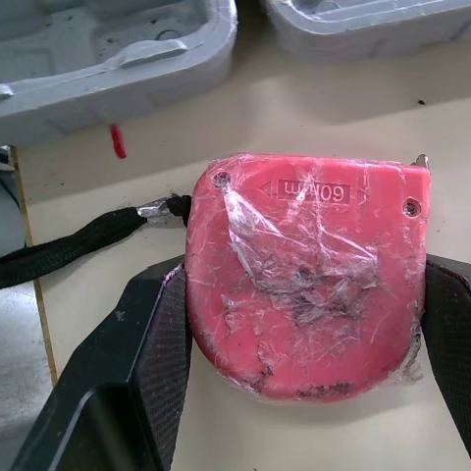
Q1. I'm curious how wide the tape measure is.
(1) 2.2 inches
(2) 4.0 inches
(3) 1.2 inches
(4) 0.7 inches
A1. (1) 2.2 inches

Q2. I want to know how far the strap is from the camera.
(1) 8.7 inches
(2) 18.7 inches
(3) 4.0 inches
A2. (3) 4.0 inches

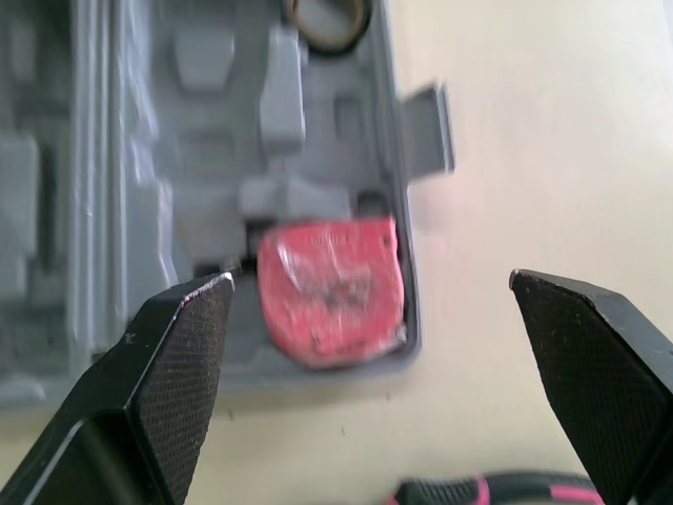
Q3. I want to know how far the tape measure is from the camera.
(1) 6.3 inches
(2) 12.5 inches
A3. (1) 6.3 inches

